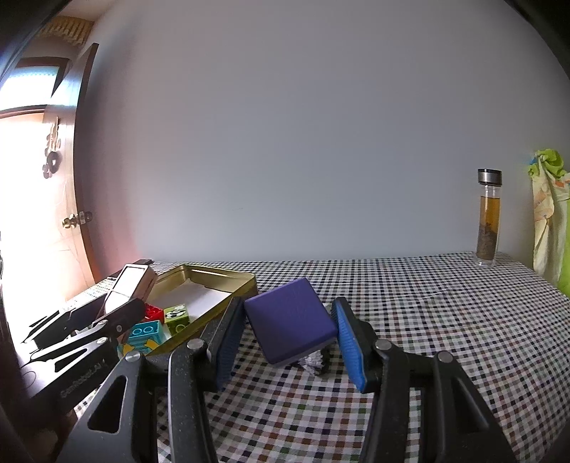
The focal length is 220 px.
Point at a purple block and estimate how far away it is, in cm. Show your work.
Position in the image: (291, 323)
Endpoints: (255, 336), (324, 307)
Size in pixels = √((324 - 255)² + (336 - 307)²) = 75 px
True size ≈ 3.7 cm
Depth = focal length · true size / size in pixels = 220 · 3.7 / 75 = 10.9 cm
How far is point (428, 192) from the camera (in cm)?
41.4
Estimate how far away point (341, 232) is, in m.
0.490
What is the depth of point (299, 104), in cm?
42.6
